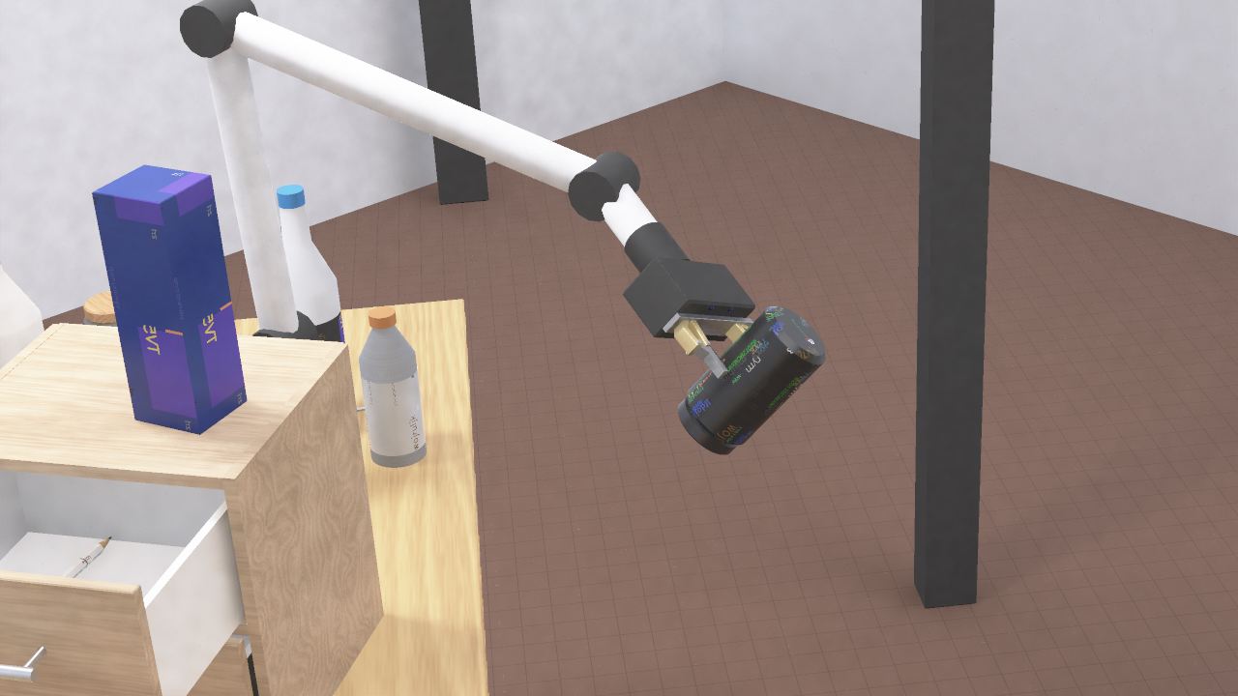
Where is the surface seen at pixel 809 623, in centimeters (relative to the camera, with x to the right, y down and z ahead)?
(33.1, 48.1, 339.8)

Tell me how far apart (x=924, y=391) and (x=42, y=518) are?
70.53 inches

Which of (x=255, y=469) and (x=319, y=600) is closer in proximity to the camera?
(x=255, y=469)

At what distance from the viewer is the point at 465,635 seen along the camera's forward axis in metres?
1.90

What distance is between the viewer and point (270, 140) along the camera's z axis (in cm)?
498.5

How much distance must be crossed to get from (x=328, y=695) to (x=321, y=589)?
107 millimetres

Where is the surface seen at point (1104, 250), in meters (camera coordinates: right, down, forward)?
(1.174, -0.235, 4.726)

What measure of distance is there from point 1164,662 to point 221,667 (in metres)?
2.02

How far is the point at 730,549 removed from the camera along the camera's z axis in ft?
11.89

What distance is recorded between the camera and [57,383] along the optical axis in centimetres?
176.3

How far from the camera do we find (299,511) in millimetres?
1718

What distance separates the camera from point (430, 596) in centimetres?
195.9

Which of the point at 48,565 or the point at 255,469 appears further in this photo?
the point at 48,565

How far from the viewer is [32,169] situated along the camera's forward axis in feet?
15.01

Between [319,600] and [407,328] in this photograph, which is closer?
[319,600]

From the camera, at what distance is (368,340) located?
7.060 feet

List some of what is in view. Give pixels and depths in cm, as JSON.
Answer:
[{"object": "jar", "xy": [751, 380], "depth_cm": 180.1}]

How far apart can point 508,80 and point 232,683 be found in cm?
390.7
